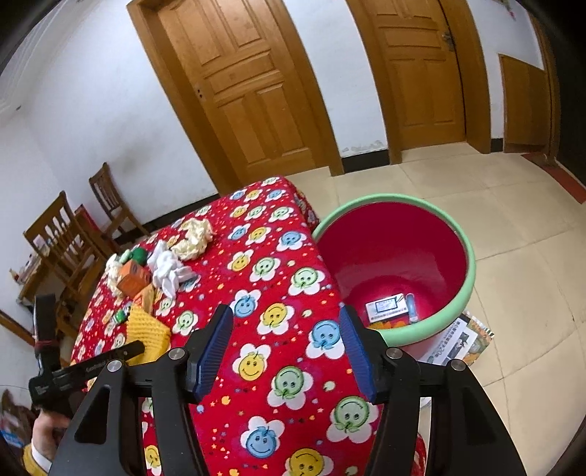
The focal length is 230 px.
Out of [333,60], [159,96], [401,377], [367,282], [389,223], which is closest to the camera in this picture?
[401,377]

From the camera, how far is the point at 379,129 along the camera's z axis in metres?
1.27

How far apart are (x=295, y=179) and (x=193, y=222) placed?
4.799 feet

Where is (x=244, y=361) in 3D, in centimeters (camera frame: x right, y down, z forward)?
(-4.1, 10.4, 19.1)

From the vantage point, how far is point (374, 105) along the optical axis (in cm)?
115.2

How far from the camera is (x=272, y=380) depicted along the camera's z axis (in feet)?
0.56

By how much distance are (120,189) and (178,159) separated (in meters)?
0.79

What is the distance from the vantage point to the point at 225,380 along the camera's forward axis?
182 millimetres

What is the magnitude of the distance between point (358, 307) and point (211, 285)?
0.32 m

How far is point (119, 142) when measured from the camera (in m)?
1.36

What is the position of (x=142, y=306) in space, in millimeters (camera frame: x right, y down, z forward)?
(-213, 81, 276)

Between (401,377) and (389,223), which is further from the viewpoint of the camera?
(389,223)

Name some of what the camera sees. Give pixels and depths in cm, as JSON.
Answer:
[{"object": "blue tube", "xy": [412, 305], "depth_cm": 42.3}]

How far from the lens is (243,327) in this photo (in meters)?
0.22

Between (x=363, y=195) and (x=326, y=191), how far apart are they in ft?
0.85

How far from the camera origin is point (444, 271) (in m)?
0.30

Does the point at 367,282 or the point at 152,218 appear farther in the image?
the point at 152,218

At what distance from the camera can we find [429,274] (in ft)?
1.20
